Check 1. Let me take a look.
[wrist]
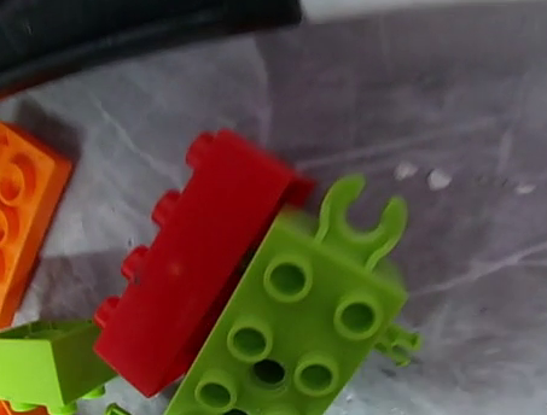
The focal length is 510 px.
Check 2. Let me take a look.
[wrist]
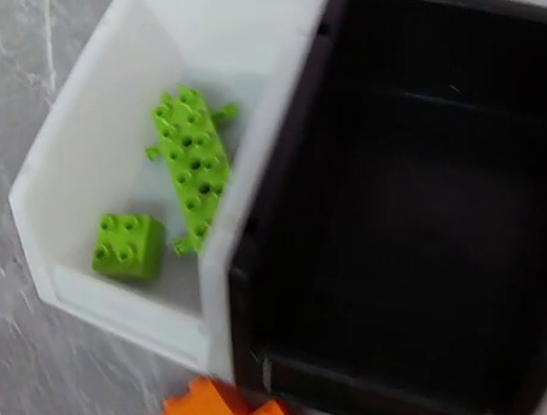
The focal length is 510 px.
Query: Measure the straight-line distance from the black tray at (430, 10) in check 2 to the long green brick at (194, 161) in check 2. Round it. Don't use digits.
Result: fourteen centimetres
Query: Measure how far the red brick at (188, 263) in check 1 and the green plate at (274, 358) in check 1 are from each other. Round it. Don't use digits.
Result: three centimetres
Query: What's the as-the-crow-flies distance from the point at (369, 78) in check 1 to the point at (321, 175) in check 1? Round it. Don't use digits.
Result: three centimetres
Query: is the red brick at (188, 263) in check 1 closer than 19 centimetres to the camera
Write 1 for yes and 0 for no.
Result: 1
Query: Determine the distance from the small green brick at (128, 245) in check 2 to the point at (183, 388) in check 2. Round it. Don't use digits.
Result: eight centimetres
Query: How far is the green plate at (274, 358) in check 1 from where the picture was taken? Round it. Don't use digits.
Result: ten centimetres
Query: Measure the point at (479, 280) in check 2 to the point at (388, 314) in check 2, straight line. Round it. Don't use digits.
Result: five centimetres
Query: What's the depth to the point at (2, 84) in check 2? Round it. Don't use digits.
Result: thirty-nine centimetres
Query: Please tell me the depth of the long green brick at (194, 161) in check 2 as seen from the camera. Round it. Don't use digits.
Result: twenty-seven centimetres
